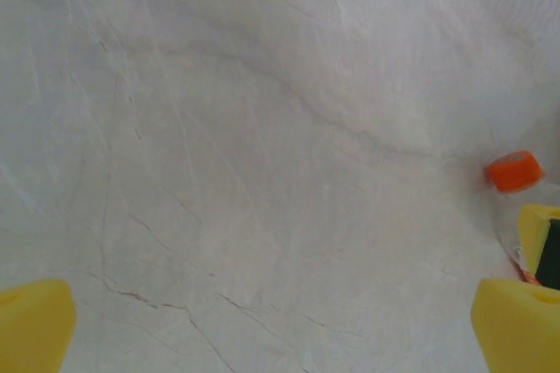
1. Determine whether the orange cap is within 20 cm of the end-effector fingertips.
No.
